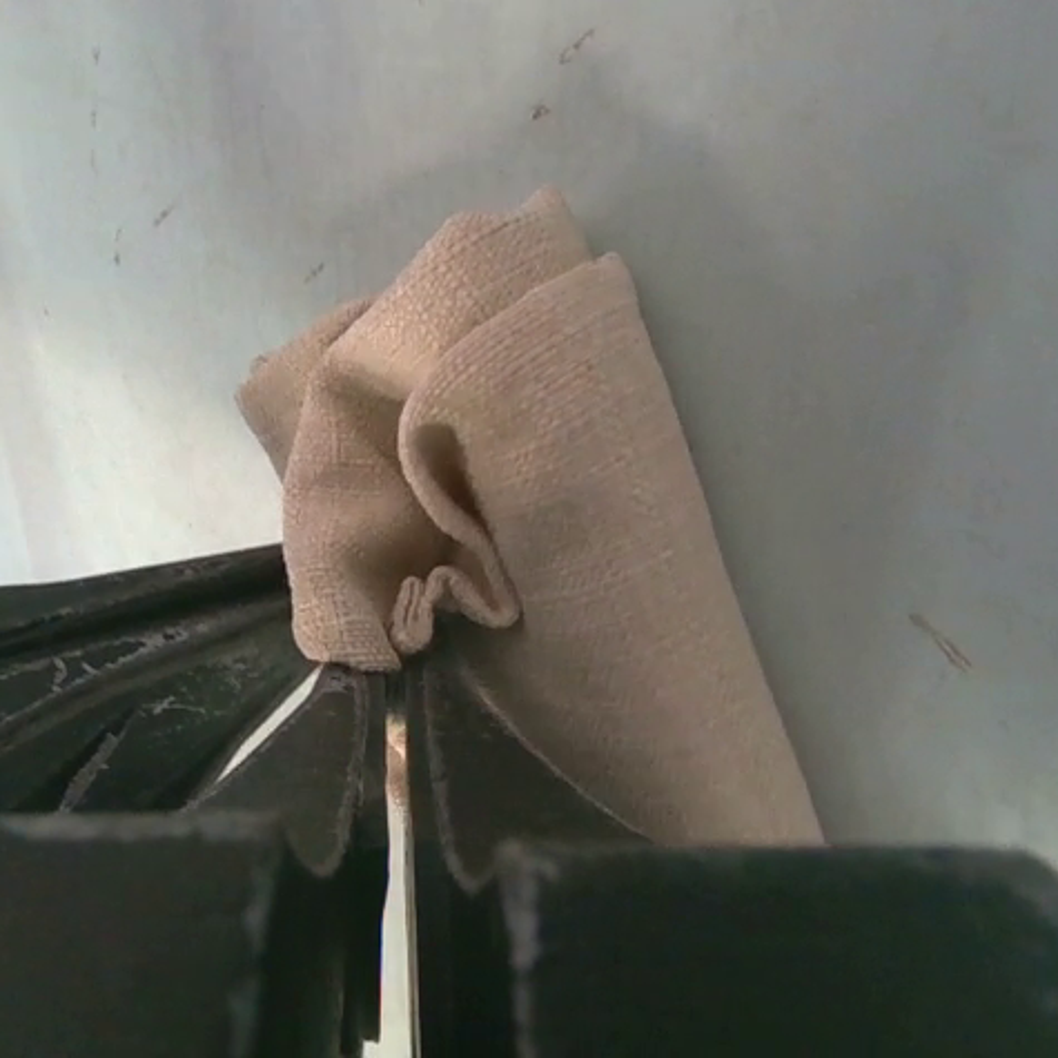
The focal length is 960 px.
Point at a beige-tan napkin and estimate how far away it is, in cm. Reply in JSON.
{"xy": [462, 417], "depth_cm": 11.0}
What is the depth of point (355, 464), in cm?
12.5
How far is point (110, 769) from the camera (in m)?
0.135
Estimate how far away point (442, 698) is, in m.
0.107
